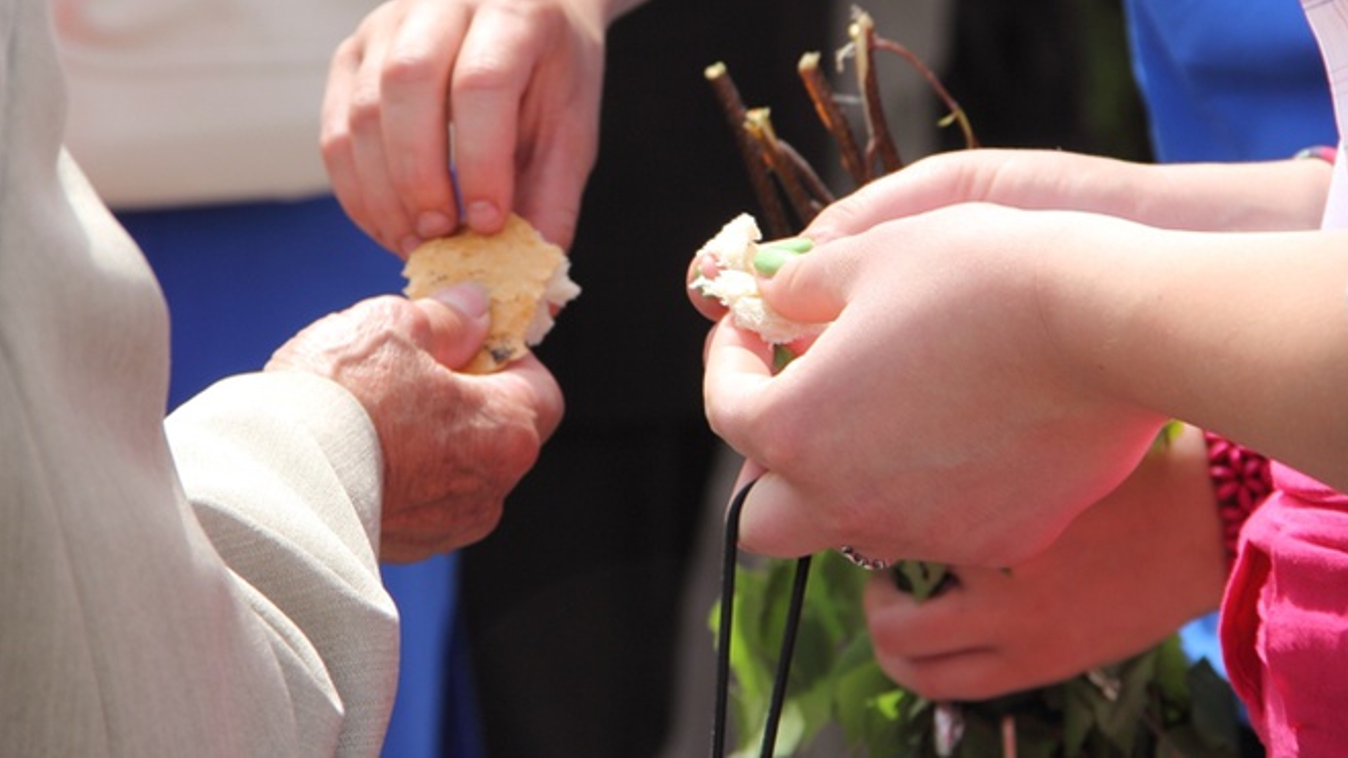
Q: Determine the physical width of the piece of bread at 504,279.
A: approximately 0.051 meters
